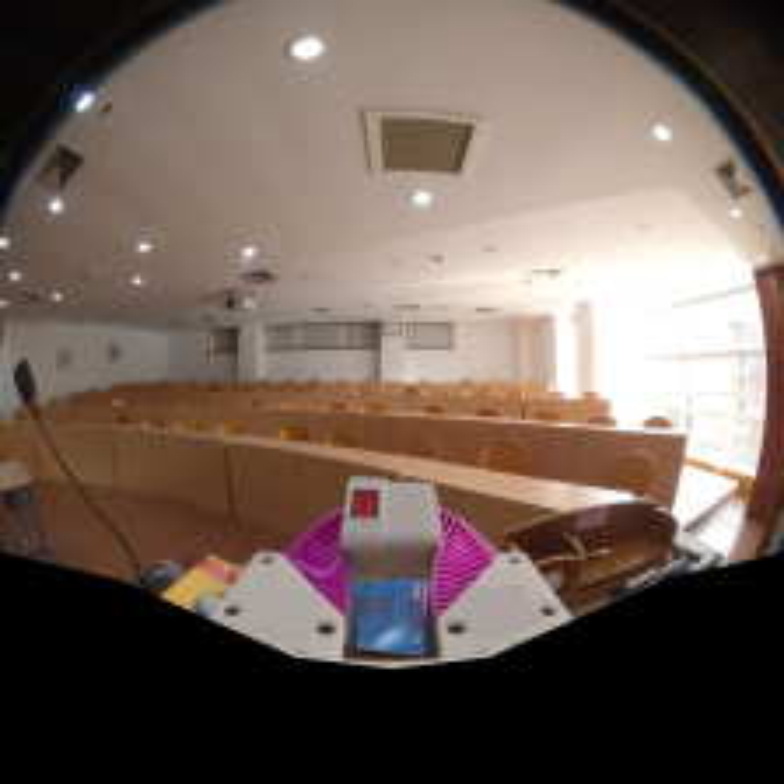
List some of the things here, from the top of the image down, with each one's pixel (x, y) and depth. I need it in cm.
- ceiling projector: [236, 299]; 345.3 cm
- orange wooden chair: [295, 432]; 303.6 cm
- orange wooden chair: [348, 439]; 284.1 cm
- orange wooden chair: [421, 446]; 243.9 cm
- orange wooden chair: [509, 456]; 234.3 cm
- orange wooden chair: [631, 474]; 150.5 cm
- long wooden desk: [278, 484]; 221.4 cm
- yellow book: [208, 582]; 40.0 cm

